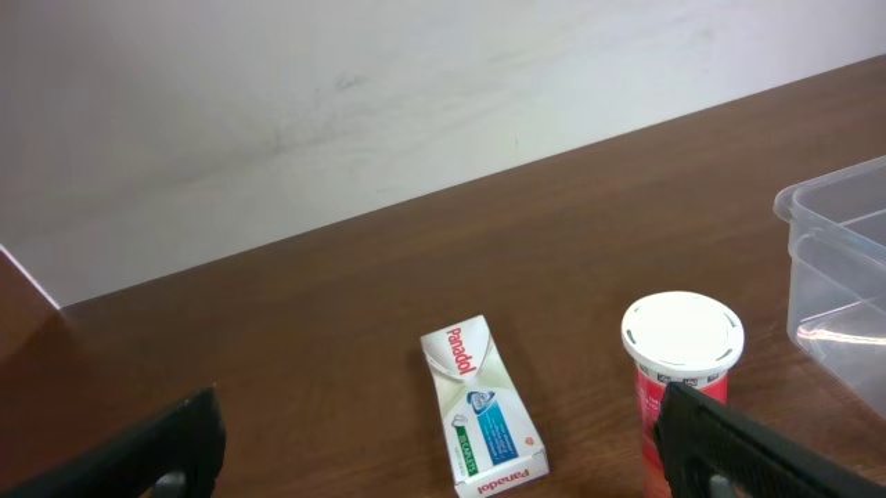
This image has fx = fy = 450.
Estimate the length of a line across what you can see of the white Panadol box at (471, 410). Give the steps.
Real size ≈ 4.8 cm
Edge pixels: (443, 420), (517, 394)
Size in pixels = √((517 − 443)² + (420 − 394)²) = 78 px
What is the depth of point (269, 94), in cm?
54.8
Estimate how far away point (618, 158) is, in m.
0.558
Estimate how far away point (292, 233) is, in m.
0.640
